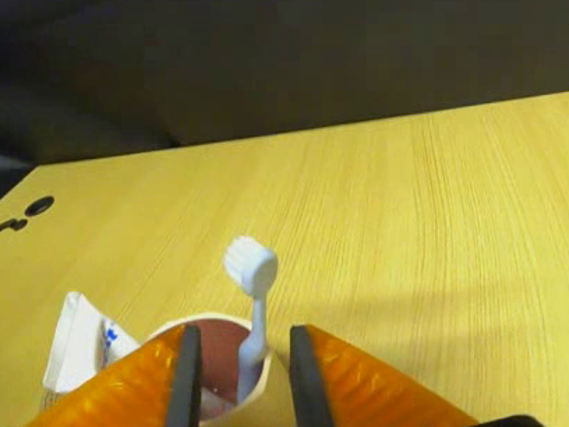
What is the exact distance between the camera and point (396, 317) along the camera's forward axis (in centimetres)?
28.7

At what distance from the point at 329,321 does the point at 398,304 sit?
48mm

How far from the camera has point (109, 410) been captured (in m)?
0.097

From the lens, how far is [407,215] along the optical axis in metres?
0.367

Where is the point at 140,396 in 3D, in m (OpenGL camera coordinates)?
(-0.035, -0.056, -0.106)

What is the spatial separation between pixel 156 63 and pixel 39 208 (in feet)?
1.042

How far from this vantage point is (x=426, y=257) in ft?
1.057

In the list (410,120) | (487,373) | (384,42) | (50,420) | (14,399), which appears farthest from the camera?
(410,120)

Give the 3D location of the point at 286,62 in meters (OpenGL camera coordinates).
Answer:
(0.005, 0.184, -0.462)

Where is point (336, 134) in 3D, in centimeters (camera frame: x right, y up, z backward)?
(6.2, 10.3, -51.6)

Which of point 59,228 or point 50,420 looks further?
point 59,228

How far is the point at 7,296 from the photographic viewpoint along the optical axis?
444mm

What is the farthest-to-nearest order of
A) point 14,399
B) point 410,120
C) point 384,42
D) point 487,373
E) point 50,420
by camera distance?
point 410,120
point 384,42
point 14,399
point 487,373
point 50,420

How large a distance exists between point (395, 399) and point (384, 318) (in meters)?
0.190

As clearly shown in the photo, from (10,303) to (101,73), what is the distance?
0.336 metres

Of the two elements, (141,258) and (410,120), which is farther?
(410,120)

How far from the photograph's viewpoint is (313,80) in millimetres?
479

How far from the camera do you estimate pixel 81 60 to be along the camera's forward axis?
48.0cm

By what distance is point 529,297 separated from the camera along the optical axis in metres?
0.259

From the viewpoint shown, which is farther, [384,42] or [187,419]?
[384,42]

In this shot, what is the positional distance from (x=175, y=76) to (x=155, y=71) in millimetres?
25

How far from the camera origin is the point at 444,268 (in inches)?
12.11

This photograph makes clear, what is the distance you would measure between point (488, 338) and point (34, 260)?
1.622 ft
